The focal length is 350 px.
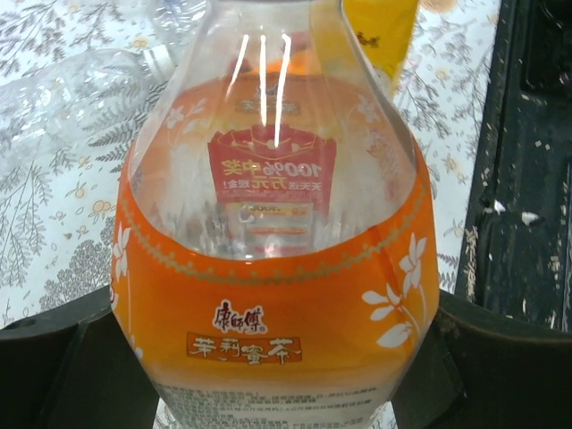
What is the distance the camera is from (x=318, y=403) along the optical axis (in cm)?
7.5

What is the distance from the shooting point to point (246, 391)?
7.1 centimetres

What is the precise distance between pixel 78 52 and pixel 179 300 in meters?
0.413

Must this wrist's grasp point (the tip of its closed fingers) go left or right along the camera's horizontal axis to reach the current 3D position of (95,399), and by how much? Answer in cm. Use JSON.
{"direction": "left", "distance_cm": 4.0}

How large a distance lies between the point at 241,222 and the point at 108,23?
0.422 m

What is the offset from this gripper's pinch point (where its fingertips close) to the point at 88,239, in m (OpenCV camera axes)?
(-0.172, 0.002, 0.166)

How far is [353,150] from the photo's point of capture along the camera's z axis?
7.3 centimetres

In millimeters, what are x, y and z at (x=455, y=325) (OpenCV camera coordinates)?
(38, 23, 75)

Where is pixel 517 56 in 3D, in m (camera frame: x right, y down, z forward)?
(0.241, -0.162, 0.349)

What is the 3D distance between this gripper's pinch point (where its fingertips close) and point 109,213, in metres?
0.233

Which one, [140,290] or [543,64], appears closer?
[140,290]

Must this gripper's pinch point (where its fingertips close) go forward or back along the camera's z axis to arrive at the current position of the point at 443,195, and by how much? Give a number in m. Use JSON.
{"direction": "forward", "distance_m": 0.164}

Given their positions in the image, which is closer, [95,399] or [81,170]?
[95,399]

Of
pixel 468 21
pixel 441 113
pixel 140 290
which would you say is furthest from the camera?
pixel 468 21

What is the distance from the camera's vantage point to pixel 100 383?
80 mm

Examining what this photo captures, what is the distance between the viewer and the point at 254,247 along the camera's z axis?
61 mm

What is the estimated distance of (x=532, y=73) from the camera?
0.343m

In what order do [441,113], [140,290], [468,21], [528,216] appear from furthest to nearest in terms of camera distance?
[468,21] > [441,113] > [528,216] > [140,290]

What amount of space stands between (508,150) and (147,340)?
36.4 centimetres

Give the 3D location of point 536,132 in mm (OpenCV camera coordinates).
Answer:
(245, -81, 329)

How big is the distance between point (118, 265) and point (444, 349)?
0.245 ft

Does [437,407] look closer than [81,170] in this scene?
Yes

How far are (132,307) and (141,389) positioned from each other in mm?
48

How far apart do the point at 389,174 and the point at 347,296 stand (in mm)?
27

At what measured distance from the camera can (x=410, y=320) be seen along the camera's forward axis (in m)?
0.068

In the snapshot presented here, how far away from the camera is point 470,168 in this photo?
0.319 metres

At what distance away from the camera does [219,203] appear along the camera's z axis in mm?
66
